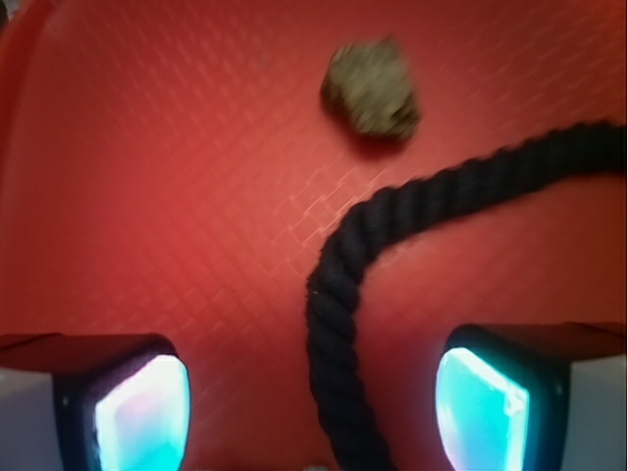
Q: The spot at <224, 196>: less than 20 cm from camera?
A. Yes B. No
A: A. Yes
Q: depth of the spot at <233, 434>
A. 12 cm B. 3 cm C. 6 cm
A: A. 12 cm
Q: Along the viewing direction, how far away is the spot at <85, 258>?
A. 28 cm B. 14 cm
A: B. 14 cm
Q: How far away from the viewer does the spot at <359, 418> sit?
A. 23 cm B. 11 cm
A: B. 11 cm
